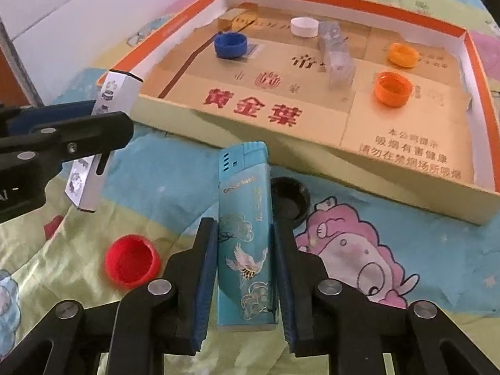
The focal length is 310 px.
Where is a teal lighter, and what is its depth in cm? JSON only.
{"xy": [246, 295], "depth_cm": 10.3}
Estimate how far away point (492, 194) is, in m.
0.132
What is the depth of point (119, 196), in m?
0.188
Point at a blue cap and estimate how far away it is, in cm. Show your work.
Pixel: (229, 44)
Edges: (214, 45), (247, 45)
Size in pixels = 247 − 214 = 33 px
True size ≈ 2.9 cm
Distance from the camera = focal length × true size / size in pixels = 310 × 2.9 / 33 = 27.2 cm
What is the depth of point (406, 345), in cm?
5.9
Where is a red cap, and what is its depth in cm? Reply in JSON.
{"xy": [132, 257], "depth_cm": 15.8}
